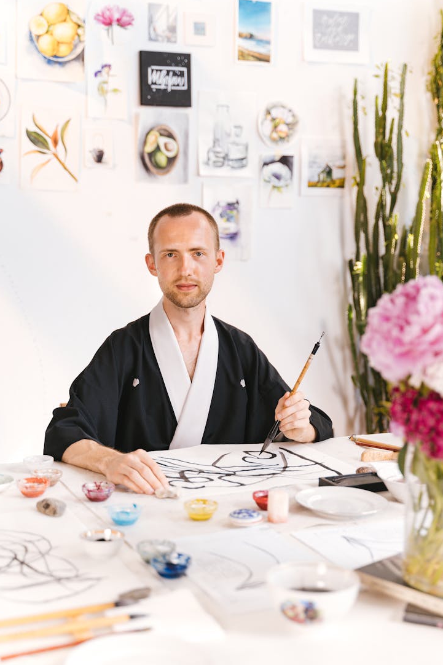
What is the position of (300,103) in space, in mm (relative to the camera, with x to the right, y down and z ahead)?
(361, -1051, 3393)

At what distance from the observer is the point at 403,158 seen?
141 inches

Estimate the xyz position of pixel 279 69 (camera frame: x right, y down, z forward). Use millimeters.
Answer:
(265, -1192, 3353)

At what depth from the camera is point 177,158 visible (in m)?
3.24

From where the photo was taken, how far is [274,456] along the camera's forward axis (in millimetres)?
1916

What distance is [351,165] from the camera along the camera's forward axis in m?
3.50

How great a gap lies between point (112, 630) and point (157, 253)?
1.53m

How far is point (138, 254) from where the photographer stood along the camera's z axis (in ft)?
10.6

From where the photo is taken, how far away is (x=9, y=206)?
119 inches

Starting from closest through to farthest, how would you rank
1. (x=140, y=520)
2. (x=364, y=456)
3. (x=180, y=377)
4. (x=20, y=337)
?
1. (x=140, y=520)
2. (x=364, y=456)
3. (x=180, y=377)
4. (x=20, y=337)

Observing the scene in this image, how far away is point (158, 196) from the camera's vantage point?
323 centimetres

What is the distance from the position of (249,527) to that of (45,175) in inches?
83.7

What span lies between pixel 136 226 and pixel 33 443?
102 cm

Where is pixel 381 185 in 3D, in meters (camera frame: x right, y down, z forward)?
(0.77, -0.71, 3.57)

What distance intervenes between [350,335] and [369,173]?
78 cm

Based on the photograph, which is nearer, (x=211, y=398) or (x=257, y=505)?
(x=257, y=505)

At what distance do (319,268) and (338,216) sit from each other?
26 cm

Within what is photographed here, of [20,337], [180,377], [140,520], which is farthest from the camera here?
[20,337]

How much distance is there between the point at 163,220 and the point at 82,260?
904mm

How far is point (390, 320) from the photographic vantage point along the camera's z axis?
3.24 ft

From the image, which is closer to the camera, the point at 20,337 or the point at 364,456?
the point at 364,456

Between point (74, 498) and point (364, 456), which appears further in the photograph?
point (364, 456)

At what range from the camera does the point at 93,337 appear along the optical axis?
320 cm
